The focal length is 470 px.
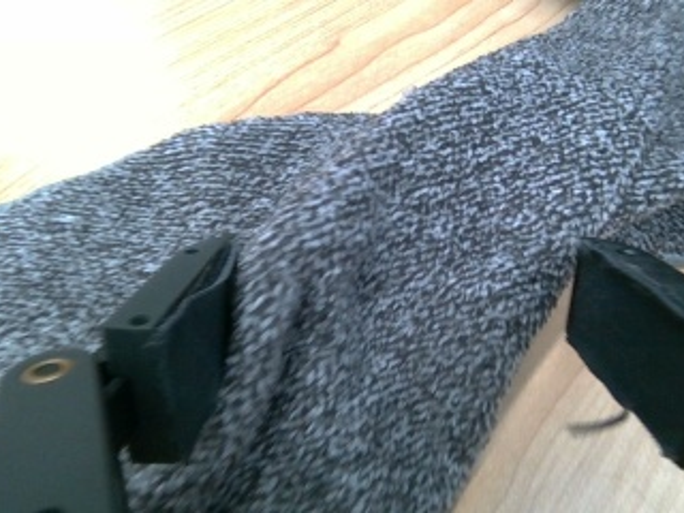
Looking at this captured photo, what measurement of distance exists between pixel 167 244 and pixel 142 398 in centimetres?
5.6

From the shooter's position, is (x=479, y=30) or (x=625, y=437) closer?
(x=625, y=437)

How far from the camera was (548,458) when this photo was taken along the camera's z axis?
0.375 ft

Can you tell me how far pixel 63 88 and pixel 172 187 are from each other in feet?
0.24

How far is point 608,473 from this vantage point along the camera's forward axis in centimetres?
11.3

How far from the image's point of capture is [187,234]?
11.9cm

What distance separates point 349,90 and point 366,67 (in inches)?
0.58

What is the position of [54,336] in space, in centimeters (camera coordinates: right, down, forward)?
(-6.1, 1.7, 10.0)

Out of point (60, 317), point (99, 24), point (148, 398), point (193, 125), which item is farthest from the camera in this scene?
point (99, 24)

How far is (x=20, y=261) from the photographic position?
0.11 m

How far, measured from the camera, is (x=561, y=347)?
0.13 metres

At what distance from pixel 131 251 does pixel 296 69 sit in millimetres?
99

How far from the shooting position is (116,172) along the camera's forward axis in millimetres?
127

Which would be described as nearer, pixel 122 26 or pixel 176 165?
pixel 176 165

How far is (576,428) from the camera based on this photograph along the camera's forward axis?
0.12 metres

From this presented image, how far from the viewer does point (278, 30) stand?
185 millimetres

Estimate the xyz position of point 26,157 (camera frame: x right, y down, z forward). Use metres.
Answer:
(-0.099, -0.031, 0.148)
